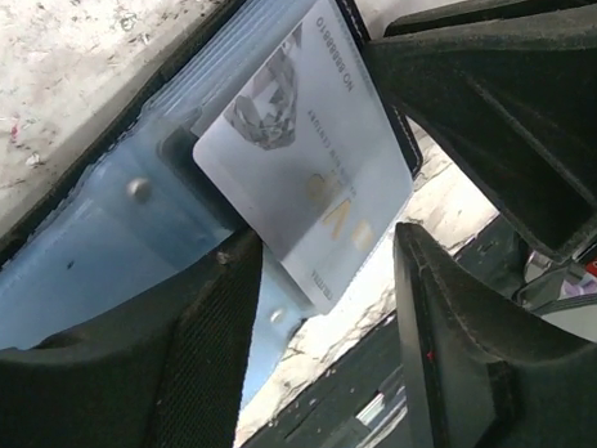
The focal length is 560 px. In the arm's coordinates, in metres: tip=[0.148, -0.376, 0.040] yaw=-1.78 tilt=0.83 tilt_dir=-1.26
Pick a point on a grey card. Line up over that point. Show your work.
Grey card: at (299, 155)
Where the gripper would land: (300, 217)
Offset right in the image ≈ 0.001 m
Offset up in the image ≈ 0.018 m
Image right, in the arm's axes = (cos(yaw), sin(yaw)) = (cos(-1.78), sin(-1.78)) = (-0.208, -0.978)
Image up, in the arm's axes = (-sin(yaw), cos(yaw)) = (0.978, -0.208)
Move = offset right × image right + offset up × image up = 0.001 × (-0.208, -0.978) + 0.018 × (0.978, -0.208) = (0.017, -0.005) m
Target = tip + move = (0.148, -0.376) + (0.017, -0.005) = (0.165, -0.381) m
Length of the move = √(0.017² + (-0.005)²) = 0.018 m
Lined up before the move (within 0.02 m)? 0.018 < 0.02, so yes
